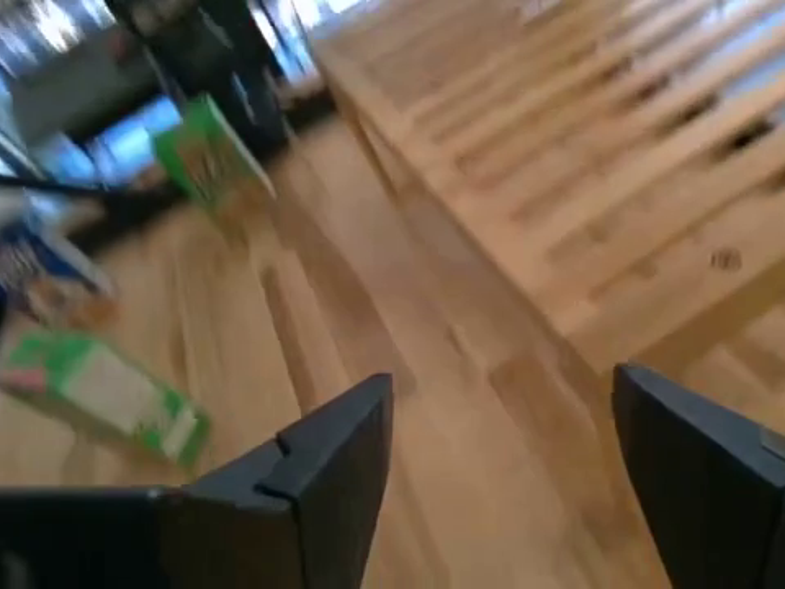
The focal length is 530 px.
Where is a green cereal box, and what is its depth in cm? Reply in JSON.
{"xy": [64, 373], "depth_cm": 32.7}
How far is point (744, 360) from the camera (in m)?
0.32
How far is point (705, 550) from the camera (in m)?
0.07
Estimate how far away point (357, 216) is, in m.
0.54
